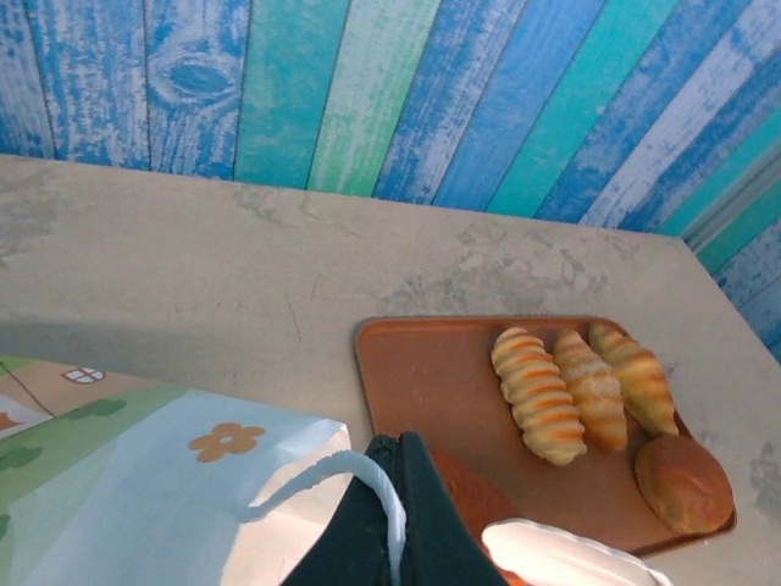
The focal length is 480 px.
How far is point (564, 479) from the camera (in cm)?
46.3
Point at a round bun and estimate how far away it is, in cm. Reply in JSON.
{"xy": [685, 485], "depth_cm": 45.3}
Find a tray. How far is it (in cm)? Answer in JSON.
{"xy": [430, 379], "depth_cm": 48.7}
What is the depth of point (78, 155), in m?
0.536
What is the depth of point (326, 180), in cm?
64.1
